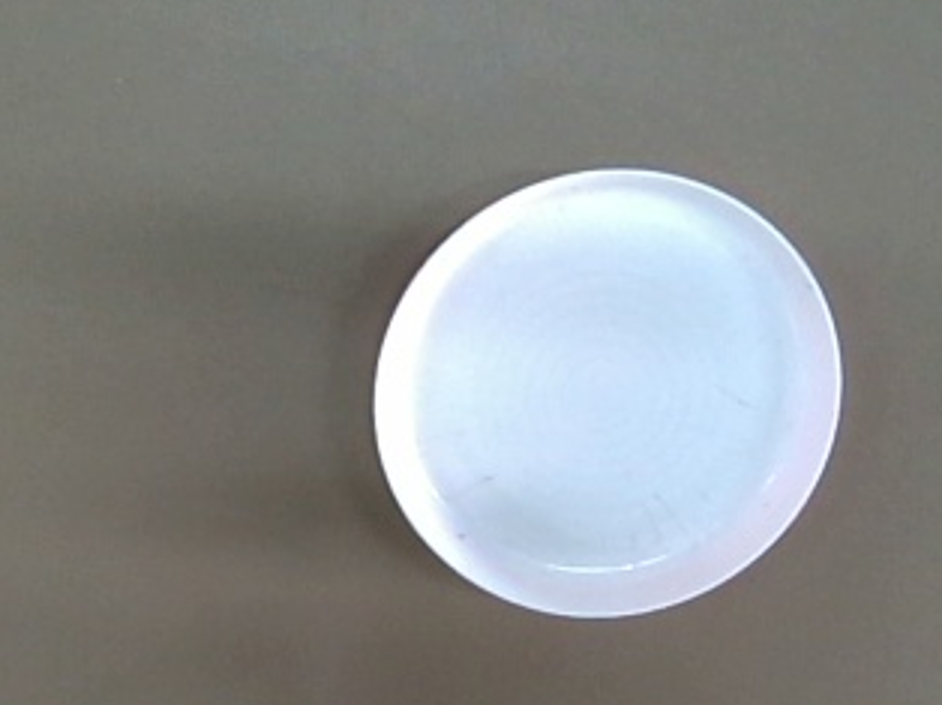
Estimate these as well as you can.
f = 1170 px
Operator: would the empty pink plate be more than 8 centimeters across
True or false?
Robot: True.
